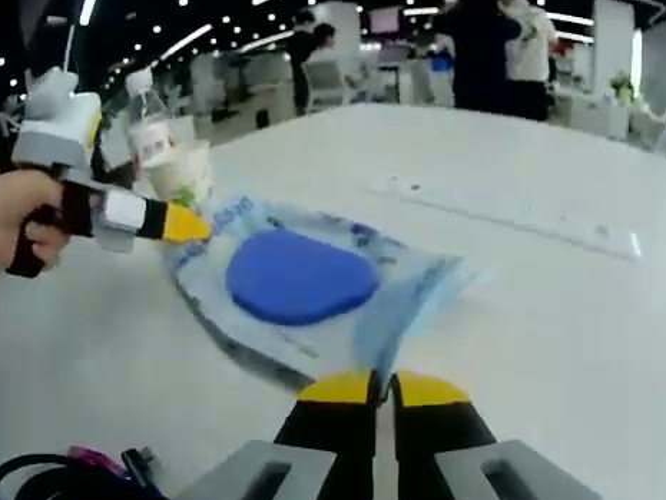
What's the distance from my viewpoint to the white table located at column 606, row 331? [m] 0.117
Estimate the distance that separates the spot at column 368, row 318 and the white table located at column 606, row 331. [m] 0.141
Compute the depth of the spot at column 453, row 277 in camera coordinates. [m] 0.161
